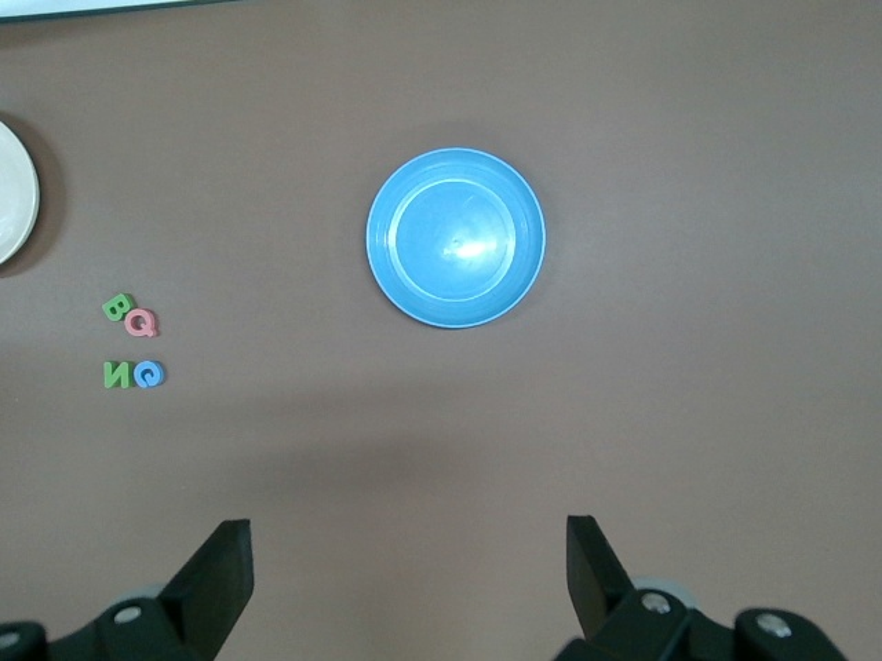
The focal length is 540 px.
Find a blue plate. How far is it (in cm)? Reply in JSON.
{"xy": [455, 221], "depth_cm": 60.2}
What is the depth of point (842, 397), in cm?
60.5
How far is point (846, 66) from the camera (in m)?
0.587
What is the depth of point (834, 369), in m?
0.604
